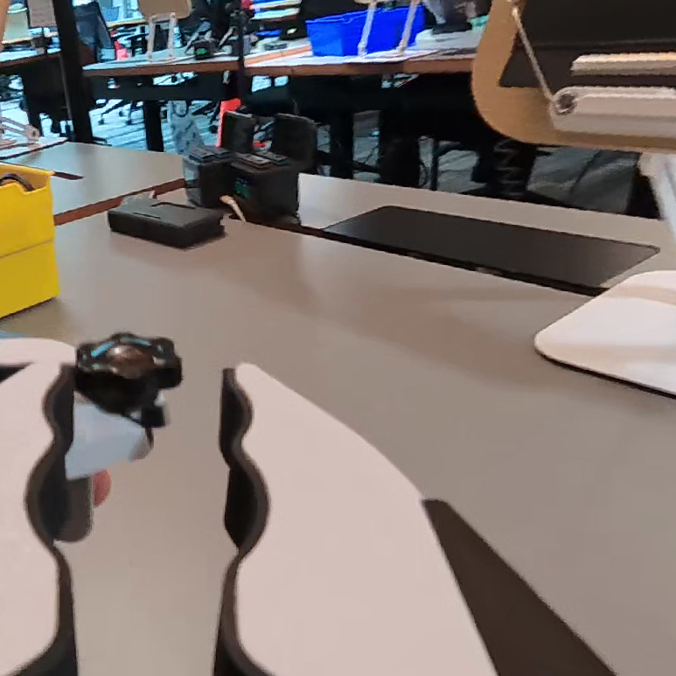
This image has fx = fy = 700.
larger camera distance the knob seen at column 126, row 368 or the spot at column 435, row 524: the knob seen at column 126, row 368
the spot at column 616, row 471 range from camera: 0.356 metres
distance to the spot at column 151, row 51 minus distance to the spot at column 141, row 446: 3.072 metres
the spot at column 616, row 233 distance from lens: 0.664 metres
